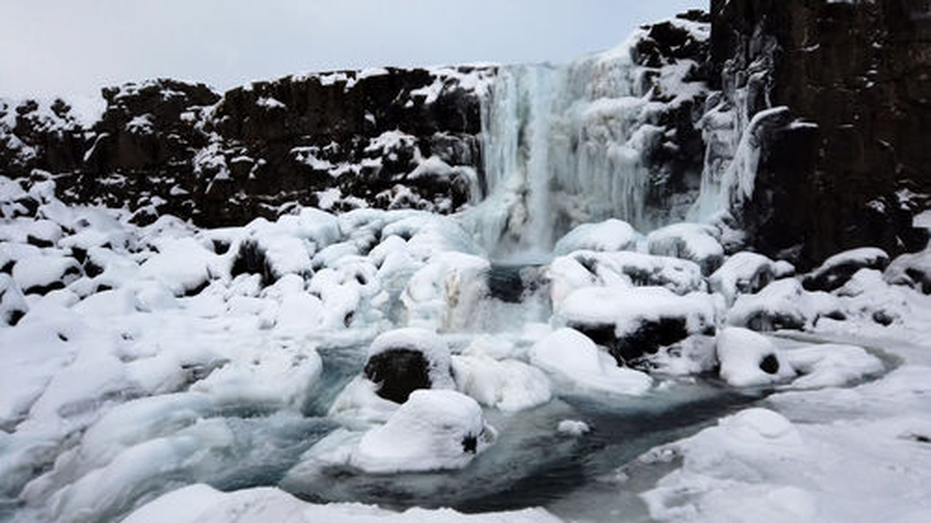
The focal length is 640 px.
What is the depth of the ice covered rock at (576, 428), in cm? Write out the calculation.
Edge pixels: (556, 426), (591, 429)
Physical span ≈ 38.2 cm
Apparent span = sqrt((591 - 556)^2 + (429 - 426)^2) = 35 px
Depth = focal length * physical span / apparent span = 640 * 38.2 / 35 = 698.5 cm
